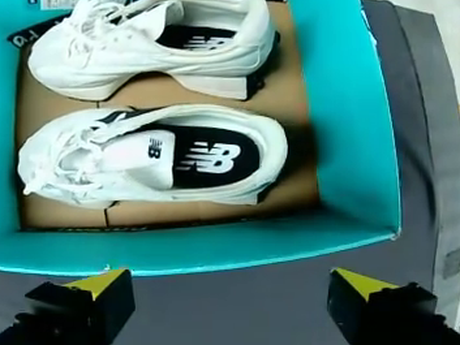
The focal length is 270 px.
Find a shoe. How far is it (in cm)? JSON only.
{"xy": [181, 152], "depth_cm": 26.0}
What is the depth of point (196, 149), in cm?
26.0
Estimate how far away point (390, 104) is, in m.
0.33
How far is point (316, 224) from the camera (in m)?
0.22
